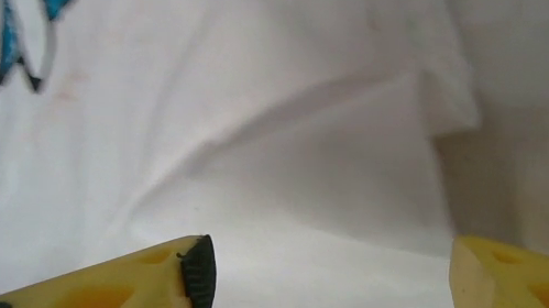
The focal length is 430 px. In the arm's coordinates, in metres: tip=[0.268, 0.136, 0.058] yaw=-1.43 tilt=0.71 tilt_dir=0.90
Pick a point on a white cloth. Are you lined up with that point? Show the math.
White cloth: at (237, 94)
Going straight down, the gripper lands at: (406, 213)
Gap right in the picture ≈ -0.067 m
Gap up in the picture ≈ 0.038 m
Picture right, in the arm's axes = (cos(yaw), sin(yaw)) = (cos(-1.43), sin(-1.43)) = (0.140, -0.990)
Picture up, in the arm's axes = (-sin(yaw), cos(yaw)) = (0.990, 0.140)
Move = gap right × picture right + gap up × picture up = -0.067 × (0.140, -0.990) + 0.038 × (0.990, 0.140) = (0.028, 0.072) m
New position = tip + move = (0.268, 0.136) + (0.028, 0.072) = (0.296, 0.208) m
Length of the move = √(0.028² + 0.072²) = 0.077 m
Lined up (within 0.02 m)? 0.077 ≥ 0.02, so no
